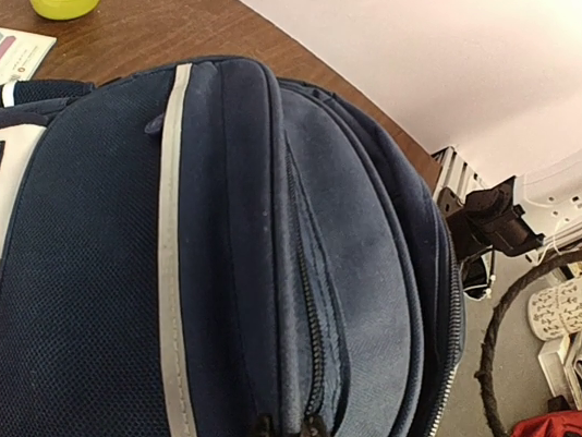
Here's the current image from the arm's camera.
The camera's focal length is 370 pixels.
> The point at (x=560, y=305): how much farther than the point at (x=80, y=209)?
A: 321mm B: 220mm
A
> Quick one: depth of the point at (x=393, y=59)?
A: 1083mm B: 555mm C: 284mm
B
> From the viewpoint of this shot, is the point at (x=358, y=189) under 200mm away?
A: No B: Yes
B
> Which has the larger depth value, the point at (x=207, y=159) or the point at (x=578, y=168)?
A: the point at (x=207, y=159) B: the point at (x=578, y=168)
B
